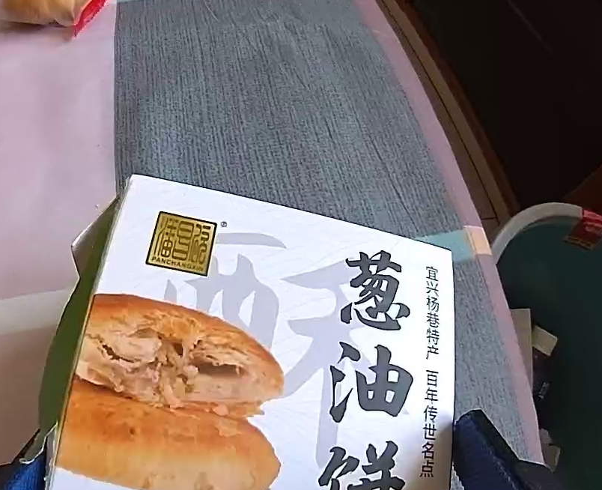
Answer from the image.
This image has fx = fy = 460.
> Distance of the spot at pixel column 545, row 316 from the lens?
It's about 412 mm away.
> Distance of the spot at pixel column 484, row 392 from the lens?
It's about 179 mm away.
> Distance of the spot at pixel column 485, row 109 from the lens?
It's about 792 mm away.
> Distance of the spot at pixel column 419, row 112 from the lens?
It's about 249 mm away.
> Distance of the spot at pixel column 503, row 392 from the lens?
It's about 181 mm away.
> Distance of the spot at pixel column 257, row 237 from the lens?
It's about 114 mm away.
